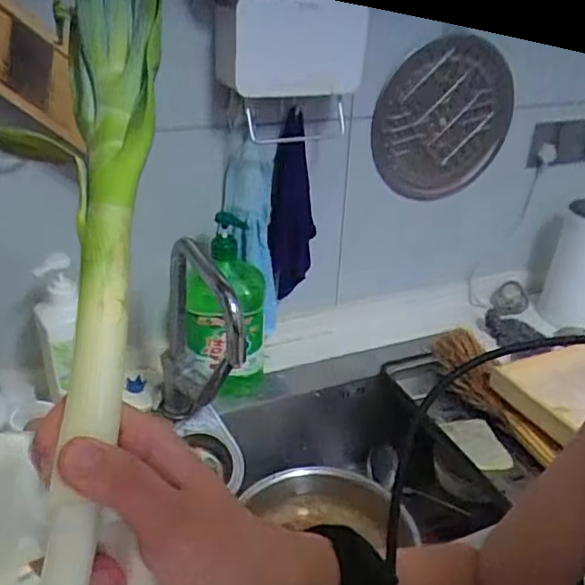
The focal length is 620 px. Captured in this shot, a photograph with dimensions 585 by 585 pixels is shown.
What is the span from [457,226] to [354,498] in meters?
0.576

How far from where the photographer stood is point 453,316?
1.350 meters

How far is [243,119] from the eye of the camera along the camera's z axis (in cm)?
96.3

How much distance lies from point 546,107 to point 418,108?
30.9 centimetres

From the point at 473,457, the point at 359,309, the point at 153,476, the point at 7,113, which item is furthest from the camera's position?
the point at 359,309

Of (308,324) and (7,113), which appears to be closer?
(7,113)

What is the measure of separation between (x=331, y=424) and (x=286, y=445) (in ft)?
0.288

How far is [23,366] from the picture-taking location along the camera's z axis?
3.225 feet

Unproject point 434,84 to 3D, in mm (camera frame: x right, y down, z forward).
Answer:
(254, -371, 1100)

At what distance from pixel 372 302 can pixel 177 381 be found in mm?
476

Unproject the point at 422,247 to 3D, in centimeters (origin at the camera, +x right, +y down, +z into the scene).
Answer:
(26.2, -9.1, 124.5)

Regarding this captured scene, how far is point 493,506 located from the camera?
1.116m

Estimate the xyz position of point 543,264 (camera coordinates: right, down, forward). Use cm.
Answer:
(56.8, -6.4, 139.7)

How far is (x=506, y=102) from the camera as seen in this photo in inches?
46.73

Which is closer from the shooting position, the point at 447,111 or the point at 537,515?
the point at 537,515

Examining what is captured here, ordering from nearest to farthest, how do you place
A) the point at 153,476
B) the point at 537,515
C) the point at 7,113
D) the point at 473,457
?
the point at 153,476 → the point at 537,515 → the point at 7,113 → the point at 473,457

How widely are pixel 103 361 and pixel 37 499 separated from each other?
0.058 m

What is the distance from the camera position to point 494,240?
1.314 metres

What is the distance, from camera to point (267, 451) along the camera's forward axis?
3.454 feet

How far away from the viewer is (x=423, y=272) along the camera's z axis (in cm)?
127.5

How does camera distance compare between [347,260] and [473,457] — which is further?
[347,260]

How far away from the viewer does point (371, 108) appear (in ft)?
3.389

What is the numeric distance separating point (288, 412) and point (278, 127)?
1.550 ft
